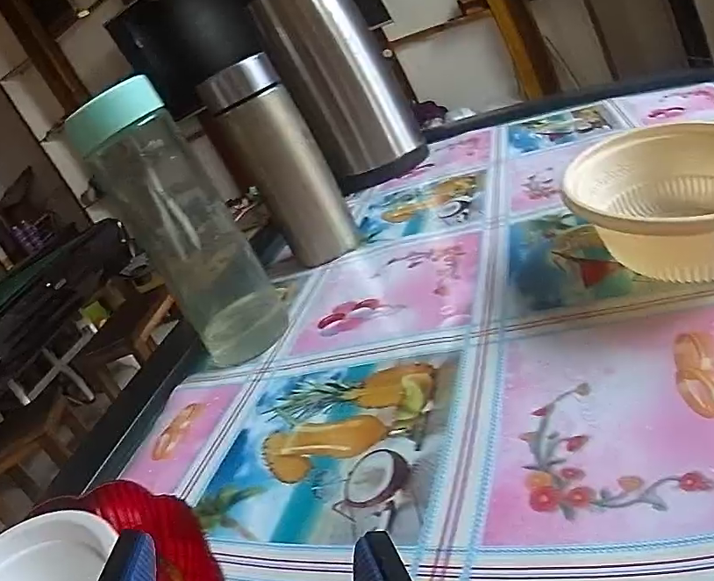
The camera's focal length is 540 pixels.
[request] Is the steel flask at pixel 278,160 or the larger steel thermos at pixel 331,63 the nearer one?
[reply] the steel flask
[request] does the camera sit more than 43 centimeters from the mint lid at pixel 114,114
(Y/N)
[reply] N
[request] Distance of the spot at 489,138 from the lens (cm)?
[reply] 59.8 centimeters
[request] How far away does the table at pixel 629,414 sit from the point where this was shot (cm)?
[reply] 19.5 centimeters
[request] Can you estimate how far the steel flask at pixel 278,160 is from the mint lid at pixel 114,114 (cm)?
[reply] 15.7 centimeters
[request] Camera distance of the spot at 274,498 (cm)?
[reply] 23.4 centimeters
